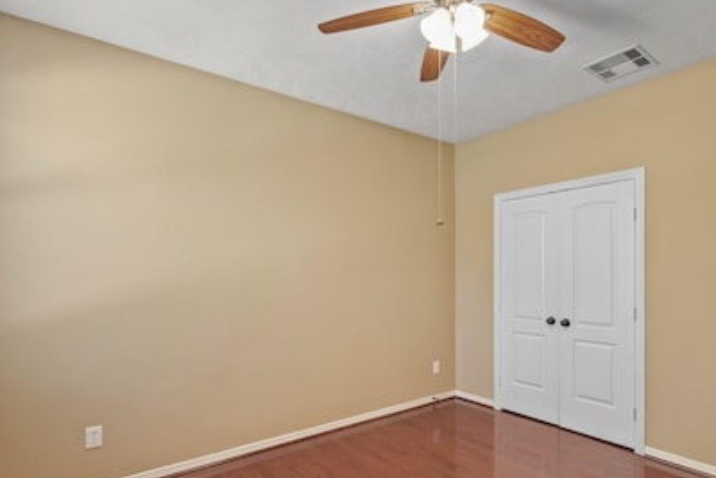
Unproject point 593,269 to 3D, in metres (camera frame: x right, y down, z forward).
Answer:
(1.81, 0.24, 3.19)

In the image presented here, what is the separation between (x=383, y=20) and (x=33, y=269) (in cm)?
216

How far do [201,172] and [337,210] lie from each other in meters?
1.05

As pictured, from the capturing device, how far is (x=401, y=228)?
4.02 m

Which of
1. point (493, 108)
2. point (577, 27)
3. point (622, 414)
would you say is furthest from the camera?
point (493, 108)

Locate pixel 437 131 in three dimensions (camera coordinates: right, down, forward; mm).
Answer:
(769, -974, 4125)

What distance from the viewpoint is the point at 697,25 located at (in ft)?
7.42

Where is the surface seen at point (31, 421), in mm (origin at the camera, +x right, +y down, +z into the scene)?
(-1674, 965, 2443)

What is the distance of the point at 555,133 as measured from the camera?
353 cm

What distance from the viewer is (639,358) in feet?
9.28

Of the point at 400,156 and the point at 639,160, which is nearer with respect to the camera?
the point at 639,160

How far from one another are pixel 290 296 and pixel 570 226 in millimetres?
2239

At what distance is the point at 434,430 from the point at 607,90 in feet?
9.43

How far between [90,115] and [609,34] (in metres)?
2.92

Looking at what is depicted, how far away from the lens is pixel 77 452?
8.33 feet

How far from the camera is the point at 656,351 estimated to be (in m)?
2.76

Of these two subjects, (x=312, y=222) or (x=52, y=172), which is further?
(x=312, y=222)

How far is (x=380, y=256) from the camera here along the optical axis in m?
3.86

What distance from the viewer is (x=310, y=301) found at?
3433 mm

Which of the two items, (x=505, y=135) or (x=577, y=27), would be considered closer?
(x=577, y=27)

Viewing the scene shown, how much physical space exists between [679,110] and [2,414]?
4.27m

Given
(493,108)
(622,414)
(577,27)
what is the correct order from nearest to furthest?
(577,27) → (622,414) → (493,108)

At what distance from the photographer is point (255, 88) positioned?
3296 millimetres
